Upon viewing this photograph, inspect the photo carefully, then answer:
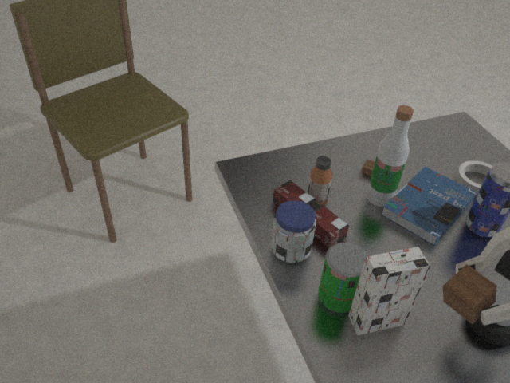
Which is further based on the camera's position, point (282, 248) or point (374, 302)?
point (282, 248)

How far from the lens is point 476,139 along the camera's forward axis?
4.212ft

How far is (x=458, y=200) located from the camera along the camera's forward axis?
107.5 centimetres

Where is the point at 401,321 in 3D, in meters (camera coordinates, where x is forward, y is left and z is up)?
(0.863, -0.252, -0.224)

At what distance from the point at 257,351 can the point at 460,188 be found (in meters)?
0.938

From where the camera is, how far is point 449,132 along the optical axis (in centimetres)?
130.2

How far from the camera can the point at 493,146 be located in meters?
1.264

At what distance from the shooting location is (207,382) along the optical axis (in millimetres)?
1630

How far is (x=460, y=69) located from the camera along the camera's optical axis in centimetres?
322.0

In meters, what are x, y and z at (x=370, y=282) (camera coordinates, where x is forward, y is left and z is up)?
(0.769, -0.178, -0.140)

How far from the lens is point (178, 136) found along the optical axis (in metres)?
2.577

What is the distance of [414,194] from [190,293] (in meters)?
1.059

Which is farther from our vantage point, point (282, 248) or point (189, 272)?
point (189, 272)

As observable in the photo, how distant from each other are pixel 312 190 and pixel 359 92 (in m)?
2.051

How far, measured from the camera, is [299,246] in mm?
928

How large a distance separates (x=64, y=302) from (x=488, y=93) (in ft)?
8.535
